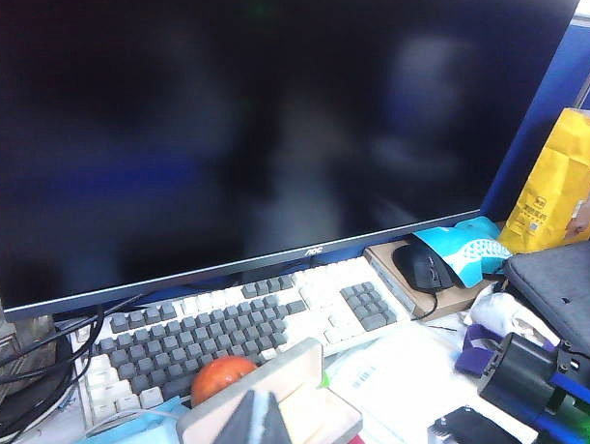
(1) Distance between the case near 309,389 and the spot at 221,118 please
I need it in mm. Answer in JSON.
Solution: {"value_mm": 297}
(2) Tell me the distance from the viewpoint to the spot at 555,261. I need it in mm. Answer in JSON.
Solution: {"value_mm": 733}
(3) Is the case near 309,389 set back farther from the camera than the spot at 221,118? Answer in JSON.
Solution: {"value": true}
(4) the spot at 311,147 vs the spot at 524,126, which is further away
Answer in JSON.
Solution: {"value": "spot at 524,126"}
